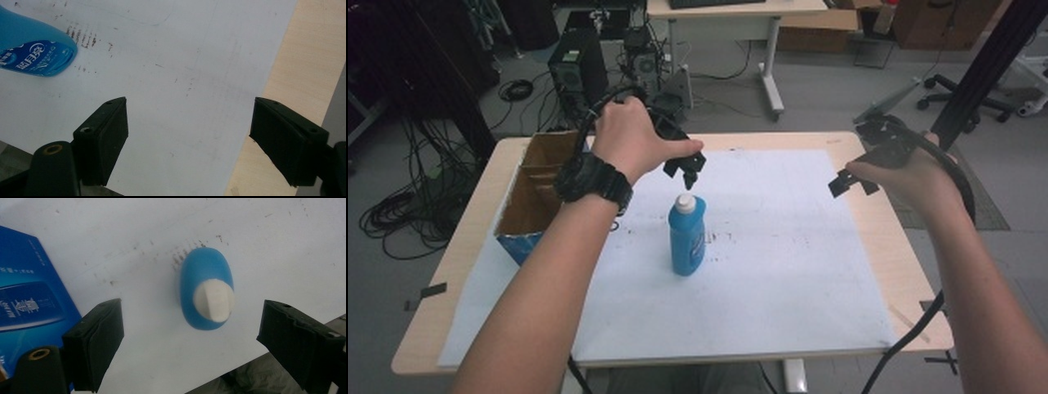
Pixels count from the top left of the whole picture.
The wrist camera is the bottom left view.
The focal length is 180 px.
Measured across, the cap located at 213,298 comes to 3.1 centimetres.
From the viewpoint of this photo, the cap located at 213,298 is 13.4 centimetres away.
